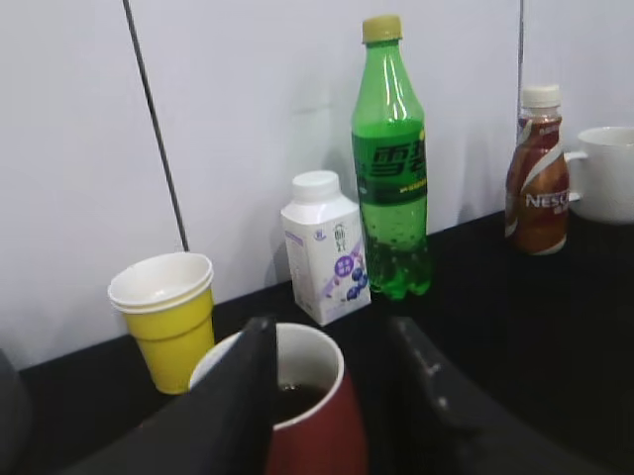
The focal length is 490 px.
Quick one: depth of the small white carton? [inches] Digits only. 15.3
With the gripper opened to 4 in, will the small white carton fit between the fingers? Yep.
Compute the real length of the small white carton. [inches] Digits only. 4.9
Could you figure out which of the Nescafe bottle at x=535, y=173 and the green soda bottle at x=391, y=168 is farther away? Nescafe bottle
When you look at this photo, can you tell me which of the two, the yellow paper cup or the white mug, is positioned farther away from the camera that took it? white mug
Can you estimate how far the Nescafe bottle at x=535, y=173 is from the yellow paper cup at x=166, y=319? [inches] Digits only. 13.6
